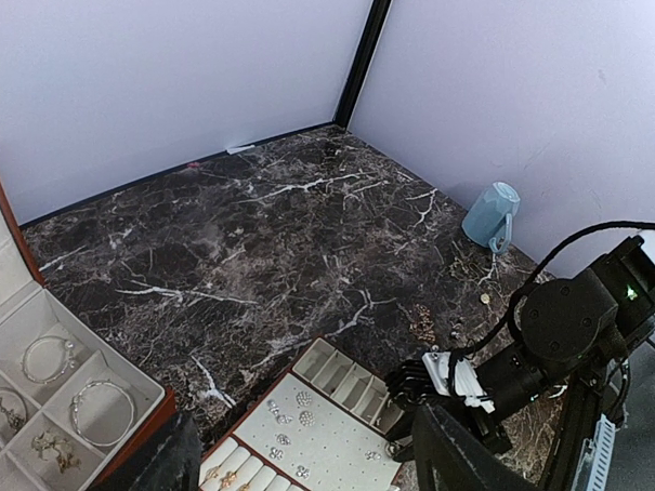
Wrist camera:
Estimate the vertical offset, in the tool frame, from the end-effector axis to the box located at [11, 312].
9.3 cm down
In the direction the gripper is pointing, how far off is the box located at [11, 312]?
15.6 cm
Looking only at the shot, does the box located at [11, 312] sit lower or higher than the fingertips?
Higher
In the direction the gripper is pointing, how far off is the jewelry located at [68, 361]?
16.6 cm
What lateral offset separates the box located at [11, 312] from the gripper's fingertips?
27.7 cm left
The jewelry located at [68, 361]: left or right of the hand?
Left
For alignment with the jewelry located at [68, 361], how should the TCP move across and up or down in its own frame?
23.6 cm left / 15.7 cm down
